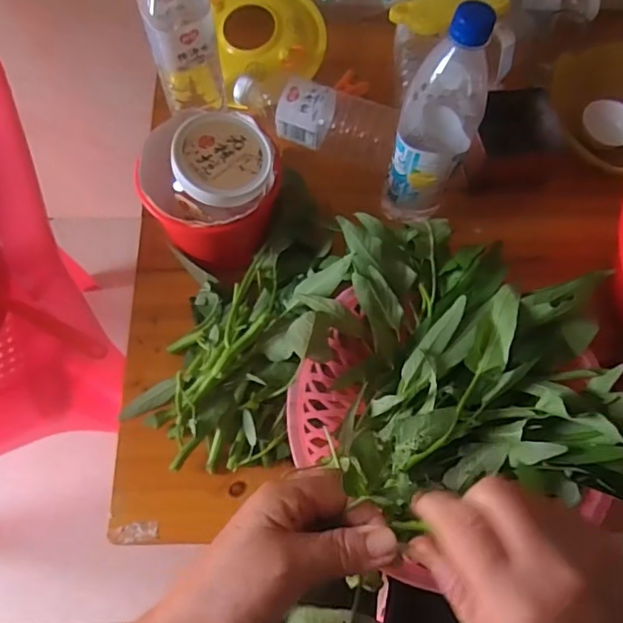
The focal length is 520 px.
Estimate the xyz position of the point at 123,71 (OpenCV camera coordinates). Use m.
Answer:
(-0.373, -0.476, 1.041)

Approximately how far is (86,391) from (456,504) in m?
0.536

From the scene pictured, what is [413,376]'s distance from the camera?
435 millimetres

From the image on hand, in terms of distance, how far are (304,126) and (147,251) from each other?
216mm

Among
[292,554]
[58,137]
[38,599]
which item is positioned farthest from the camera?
[58,137]

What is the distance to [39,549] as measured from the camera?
926mm

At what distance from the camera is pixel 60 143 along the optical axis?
1027 millimetres

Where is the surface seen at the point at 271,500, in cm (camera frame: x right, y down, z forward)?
(-2.1, 10.1, 28.2)

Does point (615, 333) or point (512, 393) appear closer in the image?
point (512, 393)

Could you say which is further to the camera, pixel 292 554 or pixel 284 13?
pixel 284 13

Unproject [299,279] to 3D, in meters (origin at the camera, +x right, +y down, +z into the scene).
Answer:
(-0.011, -0.030, 0.501)

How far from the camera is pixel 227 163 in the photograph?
1.485 feet

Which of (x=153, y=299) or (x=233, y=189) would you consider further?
(x=153, y=299)

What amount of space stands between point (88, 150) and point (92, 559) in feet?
2.575

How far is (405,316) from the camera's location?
0.471 m

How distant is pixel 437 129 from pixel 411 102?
0.036 meters

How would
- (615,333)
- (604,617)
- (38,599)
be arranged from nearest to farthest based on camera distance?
(604,617) < (615,333) < (38,599)

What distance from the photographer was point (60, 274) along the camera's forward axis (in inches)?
21.44

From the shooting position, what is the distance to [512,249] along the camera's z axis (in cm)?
56.7

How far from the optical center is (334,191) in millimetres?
600

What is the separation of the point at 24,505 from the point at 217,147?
2.701 ft

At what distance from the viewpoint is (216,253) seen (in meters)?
0.518

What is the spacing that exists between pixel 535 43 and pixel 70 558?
3.506 feet
